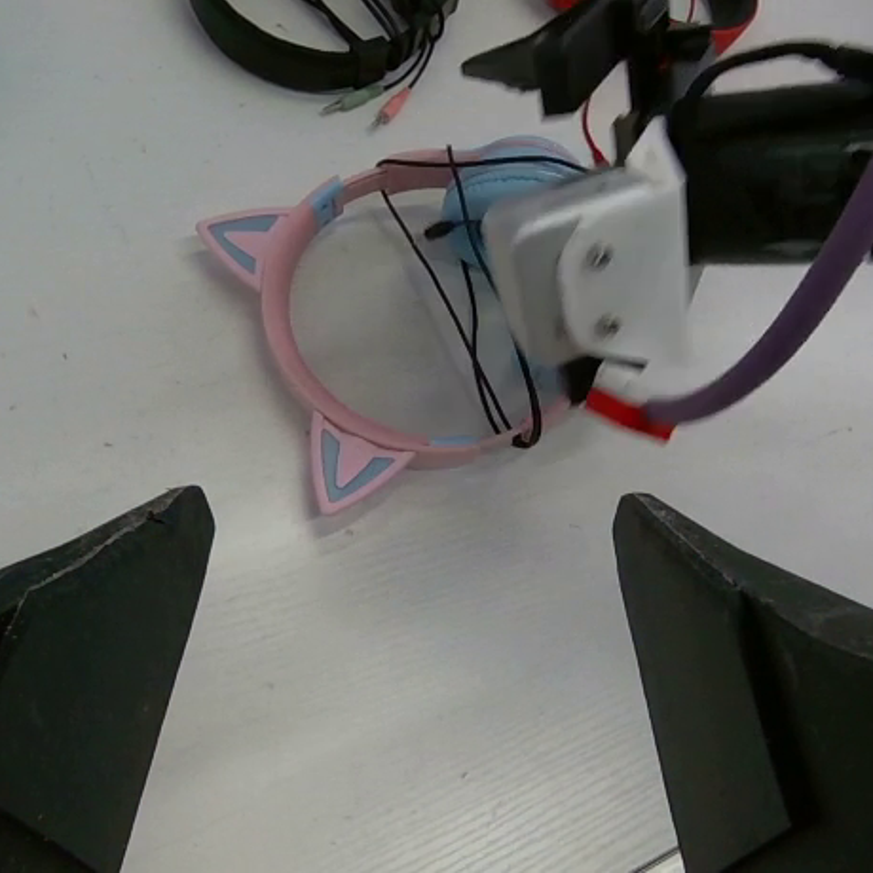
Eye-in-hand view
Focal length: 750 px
Q1. Does reaching the pink cat-ear headphones at (283,325) mean moving the hand left or right? Answer in a sentence.
A1. It's left for the pink cat-ear headphones at (283,325).

Q2. How far apart are the jaw tips and the blue earcup at (498,179)? Answer in a sentence.
A2. I'd put it at 11.4 inches.

Q3. Estimate how far from the lens the pink cat-ear headphones at (283,325) is. Answer in a sentence.
A3. It's about 15.0 inches away.

